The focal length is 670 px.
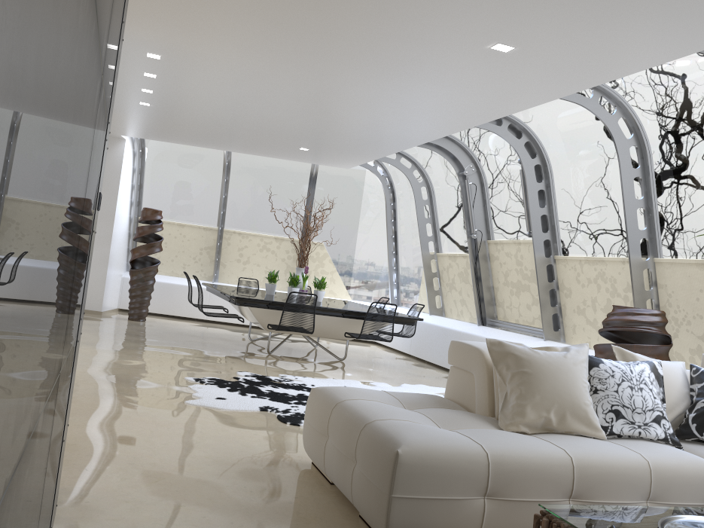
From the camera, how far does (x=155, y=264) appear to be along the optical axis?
35.0 ft

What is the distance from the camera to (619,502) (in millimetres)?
3213

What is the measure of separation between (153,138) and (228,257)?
2.75 meters

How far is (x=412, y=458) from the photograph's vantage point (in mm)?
2872

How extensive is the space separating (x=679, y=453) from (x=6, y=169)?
3.70 meters

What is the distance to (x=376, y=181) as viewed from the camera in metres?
12.1

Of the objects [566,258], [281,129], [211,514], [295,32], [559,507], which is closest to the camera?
[559,507]

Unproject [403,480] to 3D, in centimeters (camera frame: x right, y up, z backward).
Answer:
(22, -92, -285)

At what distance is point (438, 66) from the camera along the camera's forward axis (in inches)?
208

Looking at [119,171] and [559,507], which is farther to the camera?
[119,171]

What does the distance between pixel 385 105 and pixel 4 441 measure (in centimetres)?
616

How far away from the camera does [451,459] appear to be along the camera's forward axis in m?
2.93

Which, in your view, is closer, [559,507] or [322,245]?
[559,507]

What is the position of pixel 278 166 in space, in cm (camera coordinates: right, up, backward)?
(-131, 175, -1192)

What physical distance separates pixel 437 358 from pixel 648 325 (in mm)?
4647

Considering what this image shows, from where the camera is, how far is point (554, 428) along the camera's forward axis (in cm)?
355

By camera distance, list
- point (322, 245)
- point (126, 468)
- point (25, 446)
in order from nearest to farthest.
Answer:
point (25, 446)
point (126, 468)
point (322, 245)

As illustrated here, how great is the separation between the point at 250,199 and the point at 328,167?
5.10 ft

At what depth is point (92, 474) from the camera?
11.0 ft

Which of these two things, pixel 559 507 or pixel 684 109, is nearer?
pixel 559 507

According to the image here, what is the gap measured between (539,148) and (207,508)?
6036mm

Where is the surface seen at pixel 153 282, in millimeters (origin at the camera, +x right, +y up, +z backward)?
(-3204, -291, -10715)

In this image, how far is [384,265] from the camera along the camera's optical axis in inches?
496
